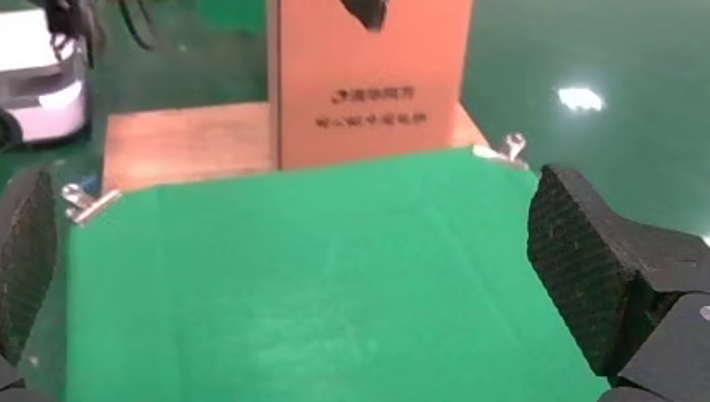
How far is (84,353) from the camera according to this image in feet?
2.229

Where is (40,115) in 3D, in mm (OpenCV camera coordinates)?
(-763, -206, 1714)

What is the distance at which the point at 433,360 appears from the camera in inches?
28.06

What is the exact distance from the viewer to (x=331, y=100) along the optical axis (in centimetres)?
117.3

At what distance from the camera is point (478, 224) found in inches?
34.54

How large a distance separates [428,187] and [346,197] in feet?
0.338

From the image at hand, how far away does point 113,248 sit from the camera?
0.798 meters

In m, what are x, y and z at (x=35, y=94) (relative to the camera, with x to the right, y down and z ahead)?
(-0.760, -0.251, 1.677)

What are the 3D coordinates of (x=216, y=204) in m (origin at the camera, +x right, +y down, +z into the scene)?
(-0.166, 0.004, 0.875)

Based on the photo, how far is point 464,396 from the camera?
683mm

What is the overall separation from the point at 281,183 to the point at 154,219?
0.532ft

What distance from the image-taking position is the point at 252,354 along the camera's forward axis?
2.294 ft

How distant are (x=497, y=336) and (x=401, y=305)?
9.4 cm

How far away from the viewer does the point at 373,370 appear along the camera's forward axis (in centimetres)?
69.7

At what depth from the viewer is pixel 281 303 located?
2.478 feet
